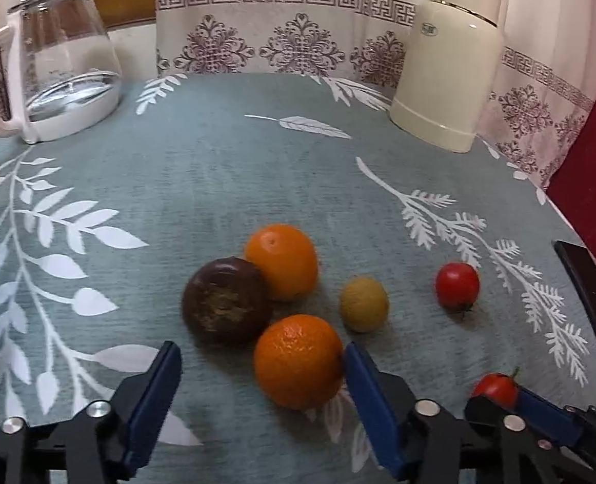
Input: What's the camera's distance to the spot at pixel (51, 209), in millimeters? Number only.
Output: 188
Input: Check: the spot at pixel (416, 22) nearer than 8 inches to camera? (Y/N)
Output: N
